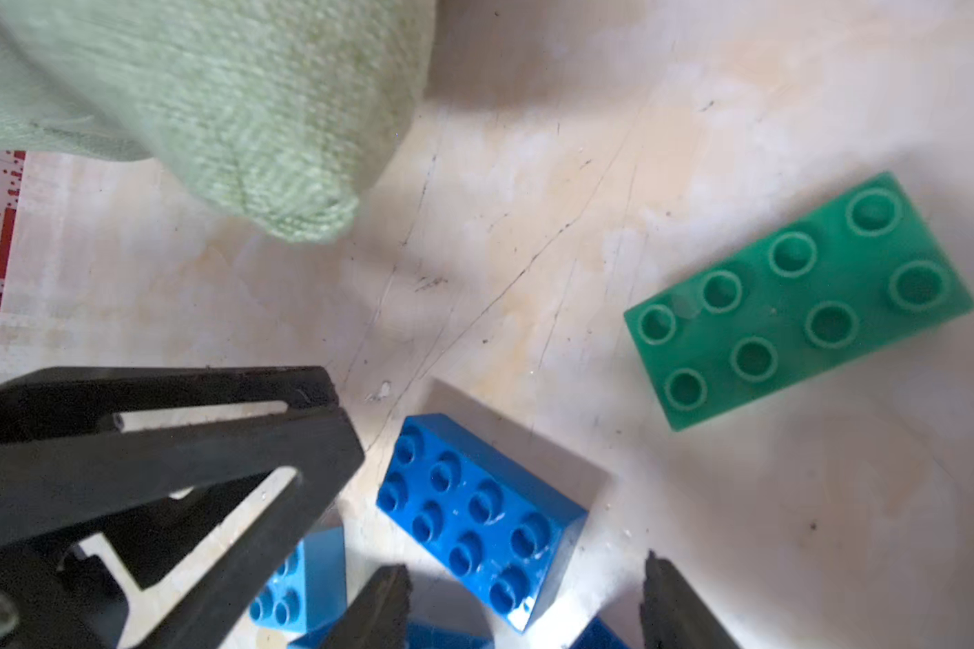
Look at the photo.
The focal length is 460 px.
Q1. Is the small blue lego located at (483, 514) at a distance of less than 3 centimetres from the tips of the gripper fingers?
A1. No.

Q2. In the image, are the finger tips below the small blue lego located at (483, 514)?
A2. Yes.

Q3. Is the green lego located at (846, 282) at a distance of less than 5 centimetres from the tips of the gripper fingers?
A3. No.

